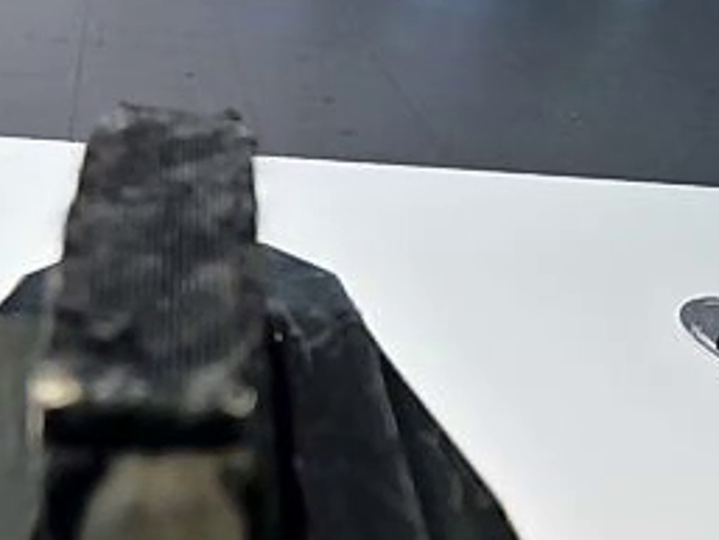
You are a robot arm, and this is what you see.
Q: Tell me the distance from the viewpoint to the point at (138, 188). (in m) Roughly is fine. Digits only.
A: 0.07
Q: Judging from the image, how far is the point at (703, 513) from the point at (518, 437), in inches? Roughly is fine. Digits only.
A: 2
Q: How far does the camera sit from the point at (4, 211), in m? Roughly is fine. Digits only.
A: 0.34
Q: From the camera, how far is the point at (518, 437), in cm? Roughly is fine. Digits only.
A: 30
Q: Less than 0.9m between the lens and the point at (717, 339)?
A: yes
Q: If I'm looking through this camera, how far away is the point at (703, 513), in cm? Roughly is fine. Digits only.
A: 29
